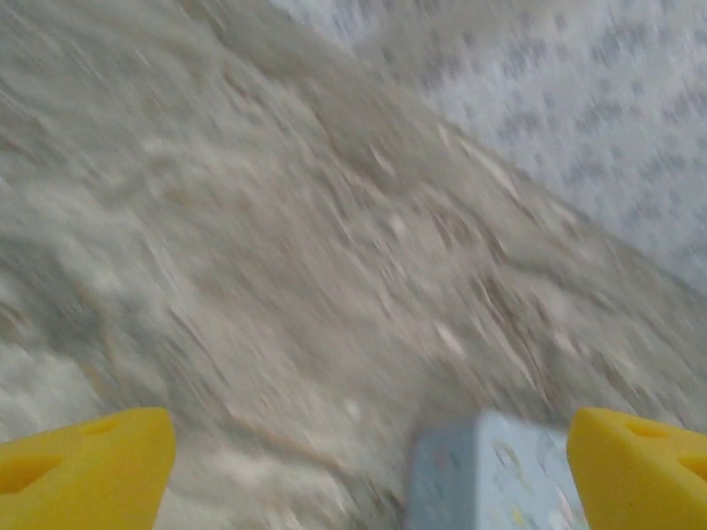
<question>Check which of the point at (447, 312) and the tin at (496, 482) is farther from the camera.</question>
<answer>point at (447, 312)</answer>
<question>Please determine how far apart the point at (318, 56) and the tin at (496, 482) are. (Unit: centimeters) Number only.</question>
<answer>40.4</answer>
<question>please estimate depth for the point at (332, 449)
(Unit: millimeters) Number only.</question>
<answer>291</answer>
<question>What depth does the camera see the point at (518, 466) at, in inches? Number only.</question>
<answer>10.5</answer>
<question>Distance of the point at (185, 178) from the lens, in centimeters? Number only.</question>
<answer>31.6</answer>
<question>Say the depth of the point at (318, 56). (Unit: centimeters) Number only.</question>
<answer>44.8</answer>
